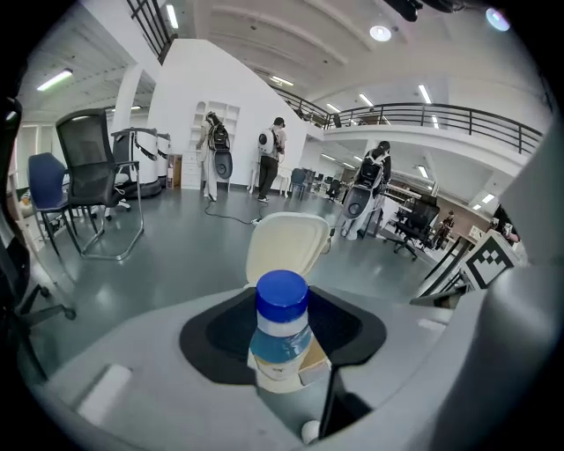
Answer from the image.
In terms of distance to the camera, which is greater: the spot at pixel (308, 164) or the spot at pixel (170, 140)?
The spot at pixel (308, 164)
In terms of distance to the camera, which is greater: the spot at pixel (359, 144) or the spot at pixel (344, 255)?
The spot at pixel (359, 144)
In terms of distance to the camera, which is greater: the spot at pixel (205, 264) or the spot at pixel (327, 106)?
The spot at pixel (327, 106)
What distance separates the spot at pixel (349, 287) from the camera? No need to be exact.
3 feet
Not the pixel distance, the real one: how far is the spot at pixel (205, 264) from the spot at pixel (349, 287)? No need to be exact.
4 feet
